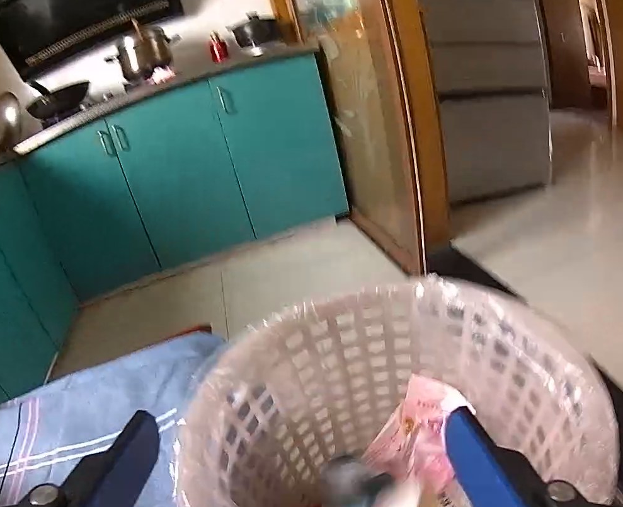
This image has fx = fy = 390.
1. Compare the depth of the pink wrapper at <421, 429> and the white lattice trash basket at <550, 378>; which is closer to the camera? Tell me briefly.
Closer: the white lattice trash basket
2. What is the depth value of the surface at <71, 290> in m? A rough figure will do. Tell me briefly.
I'd estimate 1.4 m.
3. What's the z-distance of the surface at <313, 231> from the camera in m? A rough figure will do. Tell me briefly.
The depth is 1.7 m.
